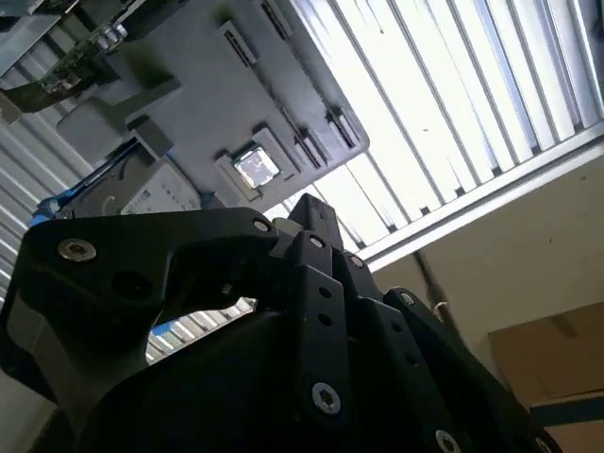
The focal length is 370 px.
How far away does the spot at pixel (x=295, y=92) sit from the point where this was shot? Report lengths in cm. About 33.0 cm
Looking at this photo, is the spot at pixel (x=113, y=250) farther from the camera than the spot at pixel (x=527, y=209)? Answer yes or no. No
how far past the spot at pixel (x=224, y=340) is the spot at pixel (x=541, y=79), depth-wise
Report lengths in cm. About 25.7 cm
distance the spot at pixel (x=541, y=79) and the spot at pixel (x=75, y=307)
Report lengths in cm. About 39.6 cm
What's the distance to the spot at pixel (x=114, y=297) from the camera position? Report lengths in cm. About 6.6 cm
